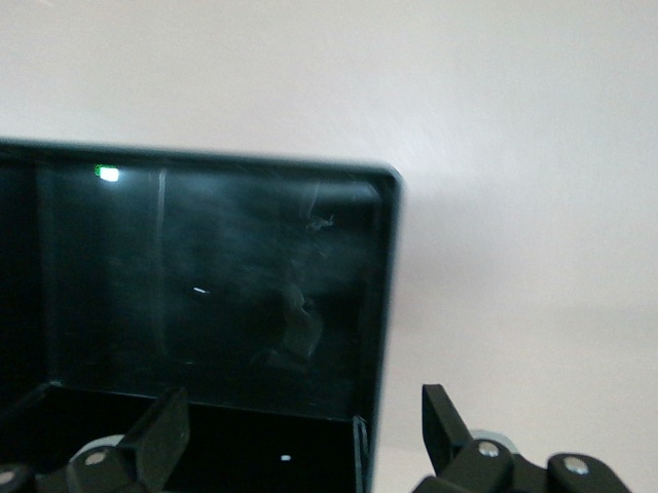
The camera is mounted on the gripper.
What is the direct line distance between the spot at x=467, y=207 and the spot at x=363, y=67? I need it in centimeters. roughly 14.1 cm
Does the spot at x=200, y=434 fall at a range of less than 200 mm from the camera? no
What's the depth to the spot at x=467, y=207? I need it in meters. roughly 0.328 m
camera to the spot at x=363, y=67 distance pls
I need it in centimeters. roughly 31.5 cm
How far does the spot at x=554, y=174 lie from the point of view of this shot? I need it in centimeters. roughly 31.7 cm
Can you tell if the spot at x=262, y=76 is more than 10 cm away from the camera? yes
